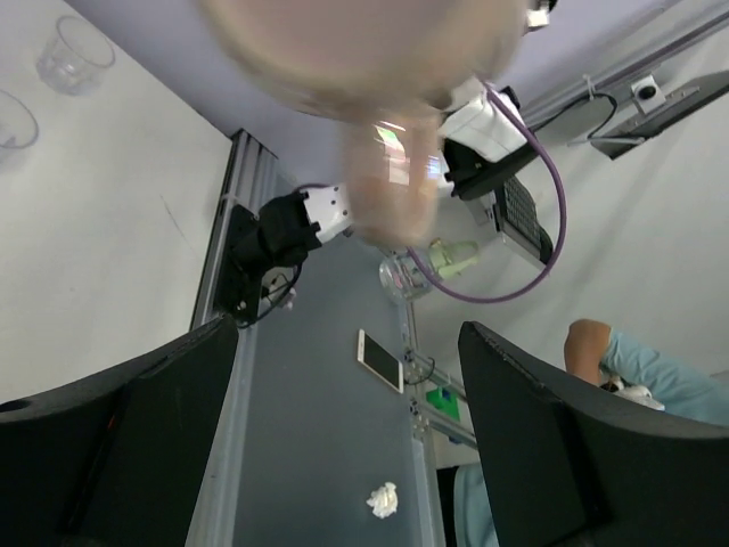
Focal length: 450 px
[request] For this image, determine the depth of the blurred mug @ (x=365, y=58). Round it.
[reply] about 0.10 m
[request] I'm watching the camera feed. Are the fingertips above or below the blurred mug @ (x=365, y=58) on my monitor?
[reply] below
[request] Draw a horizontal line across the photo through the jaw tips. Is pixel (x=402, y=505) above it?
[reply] no
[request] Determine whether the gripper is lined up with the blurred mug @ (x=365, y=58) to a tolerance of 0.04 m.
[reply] no
